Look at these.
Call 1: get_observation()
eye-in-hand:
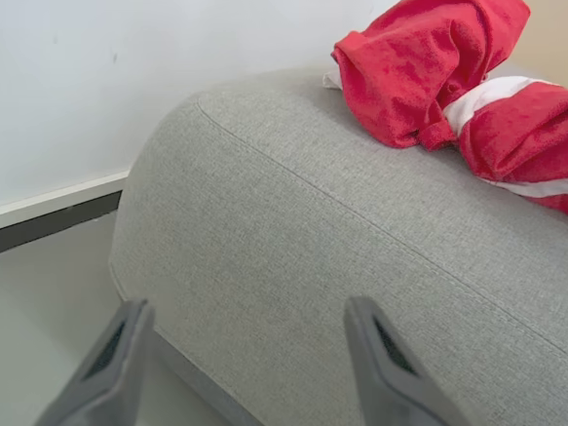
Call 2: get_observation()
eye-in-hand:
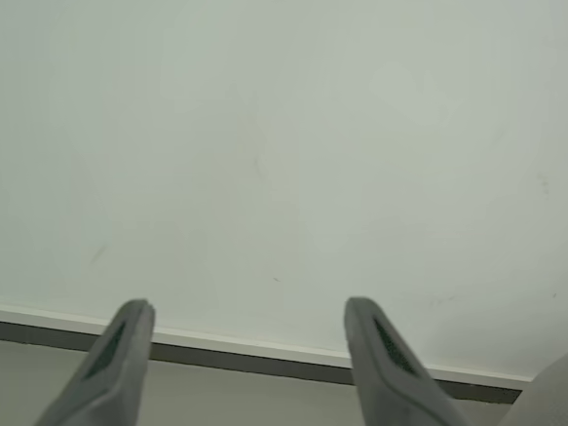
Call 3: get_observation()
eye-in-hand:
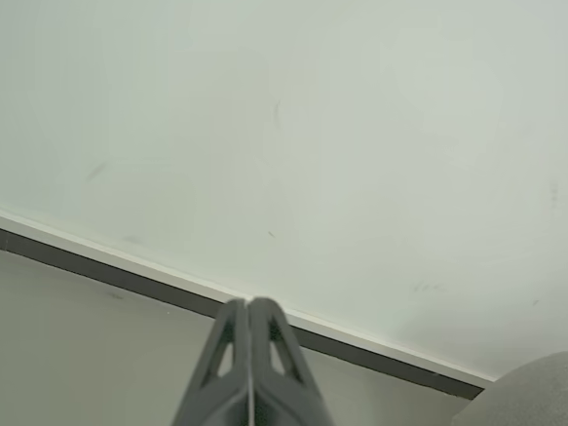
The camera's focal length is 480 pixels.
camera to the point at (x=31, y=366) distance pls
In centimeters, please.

58.7cm.

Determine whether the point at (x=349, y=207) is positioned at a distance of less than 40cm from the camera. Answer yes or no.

No.

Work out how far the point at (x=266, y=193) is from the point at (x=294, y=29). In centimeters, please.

22.3cm.

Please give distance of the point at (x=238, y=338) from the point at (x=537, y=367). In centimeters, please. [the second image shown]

58.5cm.

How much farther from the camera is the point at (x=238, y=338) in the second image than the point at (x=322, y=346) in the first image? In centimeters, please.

42.7cm.

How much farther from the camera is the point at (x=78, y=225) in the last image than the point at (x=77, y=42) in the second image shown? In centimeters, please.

13.9cm.

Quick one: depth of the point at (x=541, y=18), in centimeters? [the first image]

139.8cm.

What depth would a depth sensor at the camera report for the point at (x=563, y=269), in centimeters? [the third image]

82.2cm.

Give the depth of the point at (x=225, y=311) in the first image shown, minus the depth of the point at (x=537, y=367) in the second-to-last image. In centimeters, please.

-51.2cm.

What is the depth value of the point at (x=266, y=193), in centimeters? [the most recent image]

71.7cm.

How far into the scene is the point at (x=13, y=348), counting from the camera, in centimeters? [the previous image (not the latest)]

71.7cm.

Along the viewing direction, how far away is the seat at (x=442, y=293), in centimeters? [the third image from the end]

34.2cm.

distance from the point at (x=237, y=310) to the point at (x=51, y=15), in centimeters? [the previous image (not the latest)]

48.9cm.

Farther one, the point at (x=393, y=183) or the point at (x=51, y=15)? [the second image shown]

The point at (x=393, y=183).

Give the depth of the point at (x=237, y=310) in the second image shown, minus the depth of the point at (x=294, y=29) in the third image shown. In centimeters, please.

16.1cm.

